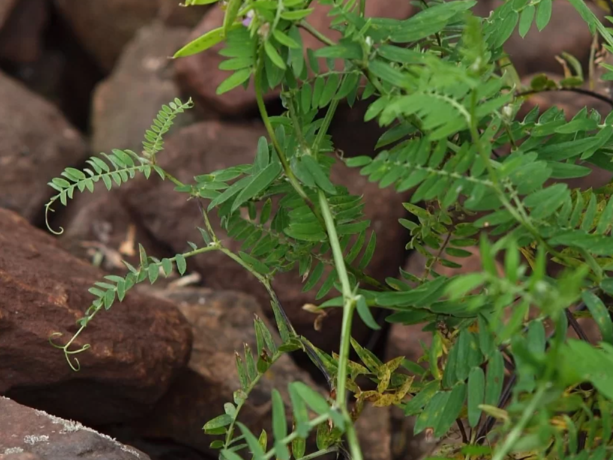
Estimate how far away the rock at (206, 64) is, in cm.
261.7
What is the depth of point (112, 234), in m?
2.477
